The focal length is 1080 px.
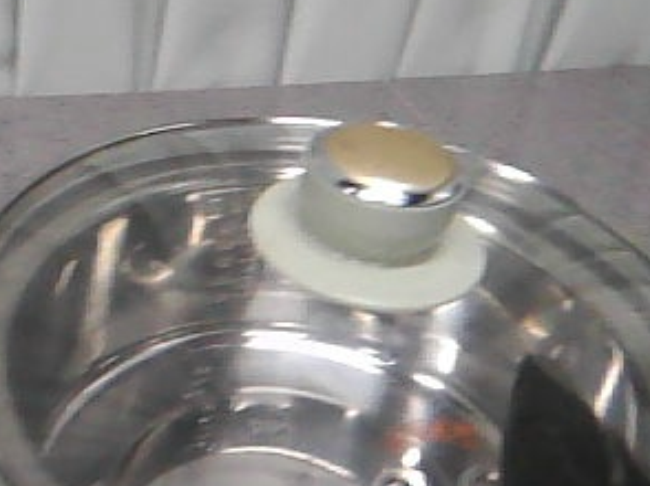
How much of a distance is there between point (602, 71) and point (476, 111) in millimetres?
152

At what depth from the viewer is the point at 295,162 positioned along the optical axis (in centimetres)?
42.7

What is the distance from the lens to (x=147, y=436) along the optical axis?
40.6cm

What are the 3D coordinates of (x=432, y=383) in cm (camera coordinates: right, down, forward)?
(4.1, 5.4, 42.7)

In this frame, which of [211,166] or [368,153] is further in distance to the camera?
[211,166]

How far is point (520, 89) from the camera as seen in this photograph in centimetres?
83.6

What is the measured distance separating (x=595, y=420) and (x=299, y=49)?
0.69m

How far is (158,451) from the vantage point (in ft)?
1.34

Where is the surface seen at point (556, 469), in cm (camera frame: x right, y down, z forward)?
(2.1, 2.1, 10.4)

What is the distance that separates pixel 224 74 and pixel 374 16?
115 millimetres

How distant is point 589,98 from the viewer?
0.84m

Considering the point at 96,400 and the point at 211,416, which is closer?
the point at 96,400

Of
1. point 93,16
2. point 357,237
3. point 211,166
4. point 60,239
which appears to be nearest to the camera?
point 357,237

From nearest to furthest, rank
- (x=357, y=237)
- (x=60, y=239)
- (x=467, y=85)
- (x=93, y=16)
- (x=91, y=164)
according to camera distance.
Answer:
(x=357, y=237) < (x=60, y=239) < (x=91, y=164) < (x=93, y=16) < (x=467, y=85)

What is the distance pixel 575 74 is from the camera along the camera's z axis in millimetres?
876

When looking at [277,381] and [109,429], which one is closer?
[109,429]

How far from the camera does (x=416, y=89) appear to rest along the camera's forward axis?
80.7 cm

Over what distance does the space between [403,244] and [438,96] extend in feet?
1.71

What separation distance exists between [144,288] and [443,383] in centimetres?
12.0

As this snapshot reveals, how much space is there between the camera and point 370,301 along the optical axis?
0.29 meters

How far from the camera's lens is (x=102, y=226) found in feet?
1.25

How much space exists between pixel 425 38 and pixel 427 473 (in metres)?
0.46

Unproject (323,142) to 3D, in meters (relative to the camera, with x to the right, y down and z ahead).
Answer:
(0.000, -0.029, 0.309)
